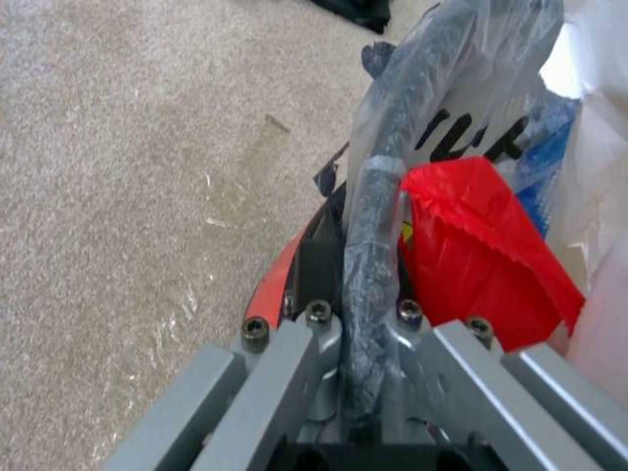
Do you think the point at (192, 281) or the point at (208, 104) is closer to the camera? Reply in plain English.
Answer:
Looks like the point at (192, 281).
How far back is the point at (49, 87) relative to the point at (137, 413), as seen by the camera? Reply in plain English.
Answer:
About 9 cm further away.
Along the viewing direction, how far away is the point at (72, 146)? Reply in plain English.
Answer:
About 38 cm.
